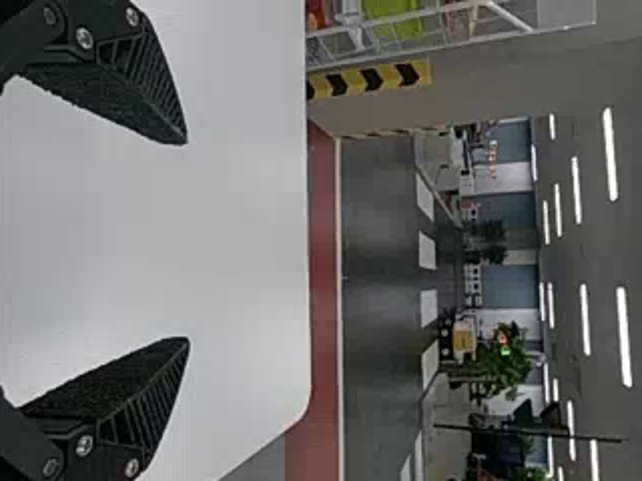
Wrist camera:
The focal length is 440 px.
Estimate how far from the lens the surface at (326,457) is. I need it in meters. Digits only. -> 2.777
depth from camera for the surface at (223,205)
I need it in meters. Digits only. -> 0.432
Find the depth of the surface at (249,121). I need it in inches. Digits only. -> 19.1
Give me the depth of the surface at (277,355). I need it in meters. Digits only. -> 0.517
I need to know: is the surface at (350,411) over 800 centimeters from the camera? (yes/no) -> No.
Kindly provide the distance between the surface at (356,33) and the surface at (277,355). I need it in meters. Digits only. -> 1.925
